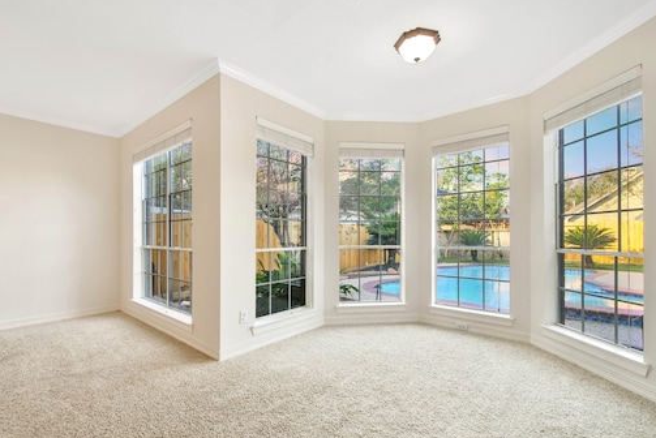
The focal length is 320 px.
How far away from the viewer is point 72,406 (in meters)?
2.07

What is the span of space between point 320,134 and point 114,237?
3331 millimetres

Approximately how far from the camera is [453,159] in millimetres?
3913

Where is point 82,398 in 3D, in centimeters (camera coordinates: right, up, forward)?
(-167, -123, 217)

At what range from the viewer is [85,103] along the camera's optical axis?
3805 mm

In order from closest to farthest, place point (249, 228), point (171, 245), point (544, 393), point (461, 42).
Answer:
point (544, 393) → point (461, 42) → point (249, 228) → point (171, 245)

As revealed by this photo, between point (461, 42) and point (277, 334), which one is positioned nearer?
point (461, 42)

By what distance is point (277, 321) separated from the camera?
3.34 m

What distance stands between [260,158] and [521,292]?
3.08 meters

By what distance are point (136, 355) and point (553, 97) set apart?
4.57 metres

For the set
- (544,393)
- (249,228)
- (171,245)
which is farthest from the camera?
(171,245)

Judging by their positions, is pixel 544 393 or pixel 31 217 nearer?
pixel 544 393

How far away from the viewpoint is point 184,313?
3.61 m

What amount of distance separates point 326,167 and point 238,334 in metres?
2.17

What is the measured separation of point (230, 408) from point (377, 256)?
2.54m

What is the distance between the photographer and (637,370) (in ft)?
7.13

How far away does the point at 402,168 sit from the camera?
4141 mm

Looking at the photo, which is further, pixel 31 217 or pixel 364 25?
pixel 31 217

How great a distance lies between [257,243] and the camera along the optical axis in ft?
11.0

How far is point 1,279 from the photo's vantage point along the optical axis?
3.79 m

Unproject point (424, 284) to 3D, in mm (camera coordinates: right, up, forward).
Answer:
(1216, -838, 3991)

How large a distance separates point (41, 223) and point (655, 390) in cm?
623

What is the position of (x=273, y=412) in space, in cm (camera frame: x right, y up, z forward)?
(-35, -123, 199)
